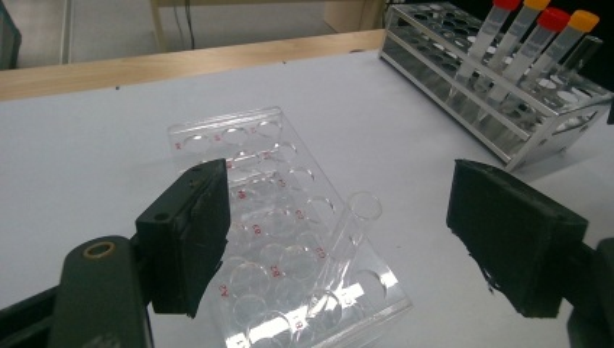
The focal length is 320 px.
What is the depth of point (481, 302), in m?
0.22
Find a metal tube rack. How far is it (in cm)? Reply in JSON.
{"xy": [553, 106], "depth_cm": 27.7}
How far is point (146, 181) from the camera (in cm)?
25.7
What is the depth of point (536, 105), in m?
0.28
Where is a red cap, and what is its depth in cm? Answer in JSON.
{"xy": [553, 19], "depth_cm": 26.0}
